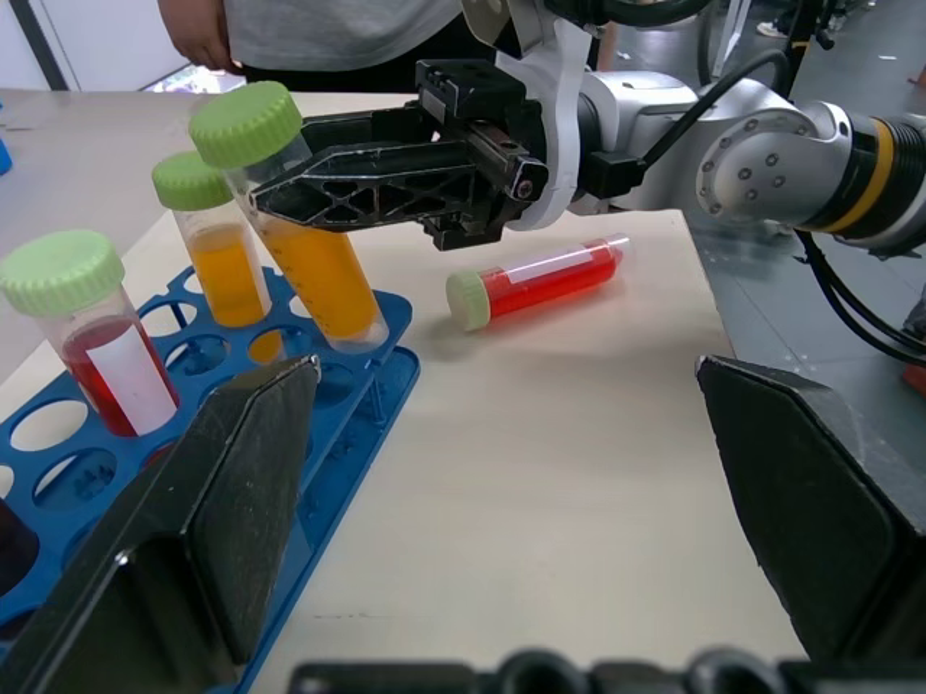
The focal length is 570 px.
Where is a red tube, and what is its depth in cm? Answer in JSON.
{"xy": [541, 279], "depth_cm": 33.0}
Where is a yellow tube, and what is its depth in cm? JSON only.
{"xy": [326, 281], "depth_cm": 23.5}
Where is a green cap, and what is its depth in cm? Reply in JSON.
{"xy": [190, 182], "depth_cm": 22.8}
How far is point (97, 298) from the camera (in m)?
0.190
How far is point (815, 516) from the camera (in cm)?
6.9
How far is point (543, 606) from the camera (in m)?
0.211
